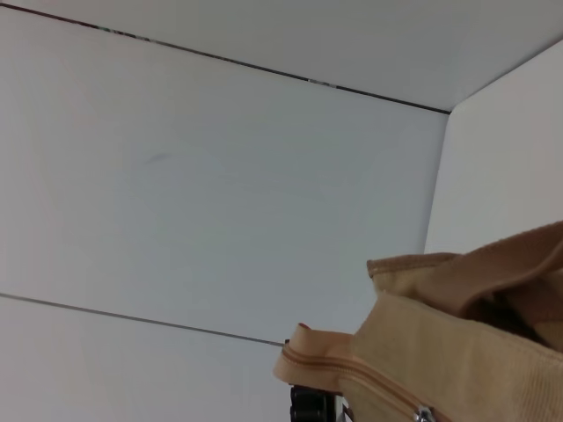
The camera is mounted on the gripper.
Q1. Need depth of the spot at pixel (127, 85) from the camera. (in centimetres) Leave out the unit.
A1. 77.3

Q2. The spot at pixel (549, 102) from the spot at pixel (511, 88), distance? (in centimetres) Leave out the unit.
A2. 9.5

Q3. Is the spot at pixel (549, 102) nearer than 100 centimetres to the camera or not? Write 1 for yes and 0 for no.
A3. 1

